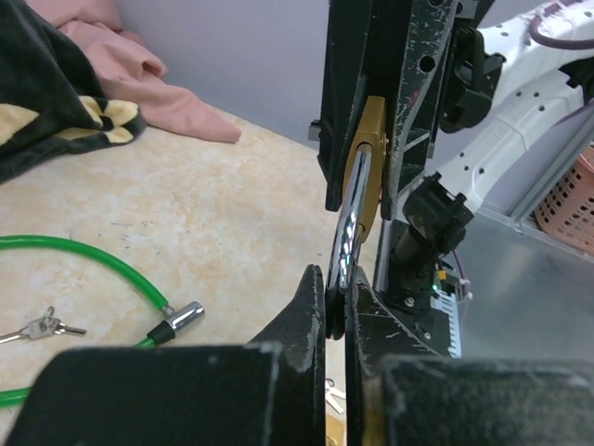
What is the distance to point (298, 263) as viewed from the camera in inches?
21.88

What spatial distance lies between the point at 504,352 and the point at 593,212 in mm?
442

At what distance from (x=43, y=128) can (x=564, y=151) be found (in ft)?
2.831

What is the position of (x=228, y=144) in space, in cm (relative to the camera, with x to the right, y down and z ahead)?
(-11.8, -13.8, 72.2)

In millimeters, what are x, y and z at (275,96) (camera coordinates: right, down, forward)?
(-42, -260, 833)

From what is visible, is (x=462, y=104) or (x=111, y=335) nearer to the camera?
(x=462, y=104)

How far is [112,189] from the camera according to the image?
0.555 meters

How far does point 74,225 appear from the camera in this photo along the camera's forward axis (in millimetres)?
493

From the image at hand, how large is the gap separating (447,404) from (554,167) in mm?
889

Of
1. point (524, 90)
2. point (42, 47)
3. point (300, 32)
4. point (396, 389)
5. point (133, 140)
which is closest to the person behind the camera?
point (396, 389)

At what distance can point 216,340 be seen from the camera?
436 millimetres

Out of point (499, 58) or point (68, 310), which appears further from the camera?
point (68, 310)

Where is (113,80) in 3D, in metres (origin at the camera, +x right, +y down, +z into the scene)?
(-0.271, -0.212, 0.624)

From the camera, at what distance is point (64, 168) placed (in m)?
0.558

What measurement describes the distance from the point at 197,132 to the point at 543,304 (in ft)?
2.176

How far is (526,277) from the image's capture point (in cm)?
69.4

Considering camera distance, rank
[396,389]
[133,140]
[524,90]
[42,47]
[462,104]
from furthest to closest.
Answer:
[133,140]
[42,47]
[524,90]
[462,104]
[396,389]

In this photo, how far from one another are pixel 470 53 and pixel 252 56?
22.57 inches

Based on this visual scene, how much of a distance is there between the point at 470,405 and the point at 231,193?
605 mm

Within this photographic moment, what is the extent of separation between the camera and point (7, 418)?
1.097 feet

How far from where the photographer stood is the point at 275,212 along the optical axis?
62.2cm

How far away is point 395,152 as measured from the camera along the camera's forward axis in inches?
6.87

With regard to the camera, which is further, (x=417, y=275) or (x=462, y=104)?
(x=417, y=275)
